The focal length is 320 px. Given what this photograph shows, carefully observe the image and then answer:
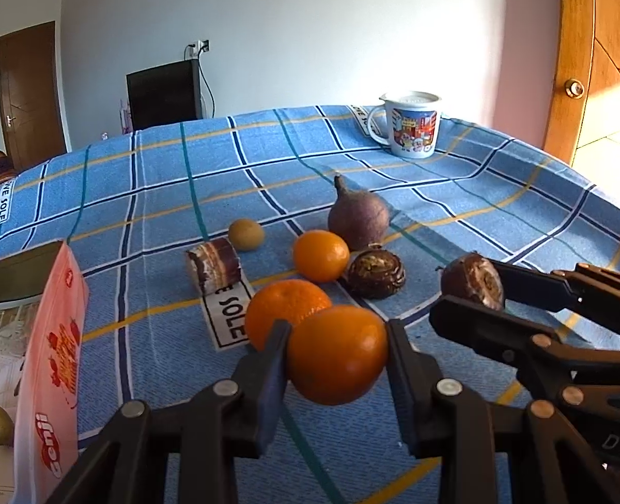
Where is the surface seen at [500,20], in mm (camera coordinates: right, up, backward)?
(640, 808, -723)

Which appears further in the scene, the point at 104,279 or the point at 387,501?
the point at 104,279

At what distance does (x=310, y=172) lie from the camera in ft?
1.287

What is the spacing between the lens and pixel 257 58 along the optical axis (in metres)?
1.316

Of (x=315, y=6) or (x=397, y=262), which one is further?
(x=315, y=6)

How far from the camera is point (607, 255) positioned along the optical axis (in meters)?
0.228

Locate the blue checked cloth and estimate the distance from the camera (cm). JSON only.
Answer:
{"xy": [150, 215], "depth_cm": 30.7}

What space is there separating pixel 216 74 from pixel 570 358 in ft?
5.997

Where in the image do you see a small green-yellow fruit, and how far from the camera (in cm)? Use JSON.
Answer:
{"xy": [246, 233], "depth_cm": 24.4}

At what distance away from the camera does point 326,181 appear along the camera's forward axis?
0.368 metres

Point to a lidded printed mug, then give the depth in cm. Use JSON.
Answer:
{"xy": [410, 124], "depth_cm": 42.9}

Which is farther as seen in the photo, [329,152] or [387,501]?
[329,152]

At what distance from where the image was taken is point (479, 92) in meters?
0.918

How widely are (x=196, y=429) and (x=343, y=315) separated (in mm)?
61

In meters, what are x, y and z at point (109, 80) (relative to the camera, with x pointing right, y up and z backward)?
(-1.806, 1.479, -2.062)

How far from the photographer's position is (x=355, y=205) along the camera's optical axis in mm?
231

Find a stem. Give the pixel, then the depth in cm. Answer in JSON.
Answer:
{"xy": [340, 186], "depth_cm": 24.0}

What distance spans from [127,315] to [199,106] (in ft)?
5.137

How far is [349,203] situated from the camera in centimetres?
23.4

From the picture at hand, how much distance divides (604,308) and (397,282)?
130mm

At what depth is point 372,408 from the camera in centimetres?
13.8

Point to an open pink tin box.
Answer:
(53, 360)
